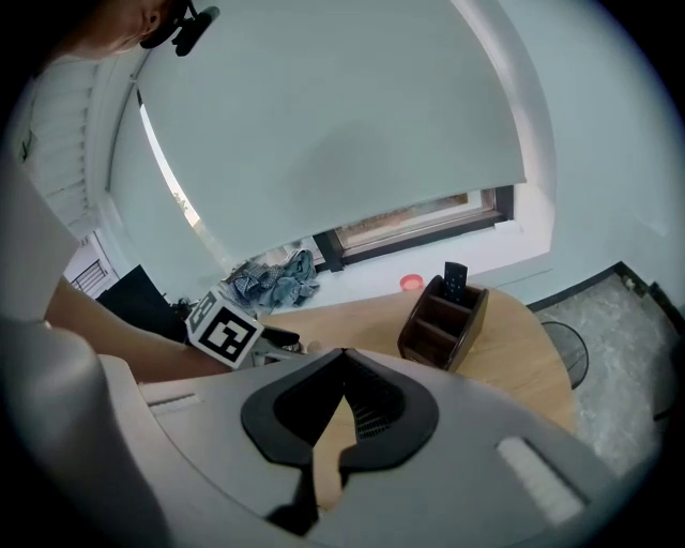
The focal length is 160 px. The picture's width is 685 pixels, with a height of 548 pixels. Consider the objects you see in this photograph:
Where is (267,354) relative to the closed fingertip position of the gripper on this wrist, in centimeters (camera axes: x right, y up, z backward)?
(-9.6, -6.2, -8.3)

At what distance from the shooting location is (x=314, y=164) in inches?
22.05

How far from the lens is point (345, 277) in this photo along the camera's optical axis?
2.630 ft

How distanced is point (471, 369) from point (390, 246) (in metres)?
0.641

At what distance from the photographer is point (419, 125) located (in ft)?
1.303

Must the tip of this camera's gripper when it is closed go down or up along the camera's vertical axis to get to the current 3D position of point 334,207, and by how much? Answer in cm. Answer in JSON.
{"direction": "up", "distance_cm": 31.1}

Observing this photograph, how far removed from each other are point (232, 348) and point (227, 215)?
923 mm

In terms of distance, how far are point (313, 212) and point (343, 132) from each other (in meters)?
0.343

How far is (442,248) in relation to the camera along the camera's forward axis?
2.170 feet

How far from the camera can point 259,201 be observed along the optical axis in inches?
27.75

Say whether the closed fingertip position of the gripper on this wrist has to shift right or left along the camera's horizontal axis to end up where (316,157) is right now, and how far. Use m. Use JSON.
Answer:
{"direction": "left", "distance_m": 0.098}

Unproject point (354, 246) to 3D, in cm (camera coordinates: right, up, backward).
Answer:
(6.5, 13.1, -93.3)

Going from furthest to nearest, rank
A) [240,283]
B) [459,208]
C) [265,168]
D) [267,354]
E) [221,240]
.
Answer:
[221,240]
[459,208]
[240,283]
[265,168]
[267,354]

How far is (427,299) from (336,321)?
29.3cm

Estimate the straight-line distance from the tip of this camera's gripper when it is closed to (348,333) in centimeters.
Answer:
34.8

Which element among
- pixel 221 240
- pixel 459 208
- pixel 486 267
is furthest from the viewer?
pixel 221 240

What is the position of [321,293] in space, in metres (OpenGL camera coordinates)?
(-0.107, -0.119, -0.770)

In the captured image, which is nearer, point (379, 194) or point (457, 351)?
point (457, 351)

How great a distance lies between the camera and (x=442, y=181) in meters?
0.468

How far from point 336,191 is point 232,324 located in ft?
1.937

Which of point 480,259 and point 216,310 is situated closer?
point 216,310

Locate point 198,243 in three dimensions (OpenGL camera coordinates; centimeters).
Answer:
(-109.2, 19.3, -96.7)

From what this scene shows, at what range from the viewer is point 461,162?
41.1 cm

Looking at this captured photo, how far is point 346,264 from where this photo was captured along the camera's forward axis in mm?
892

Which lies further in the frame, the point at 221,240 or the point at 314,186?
the point at 221,240

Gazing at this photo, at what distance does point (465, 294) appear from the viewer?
25.0cm

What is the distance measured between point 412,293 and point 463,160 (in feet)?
1.590
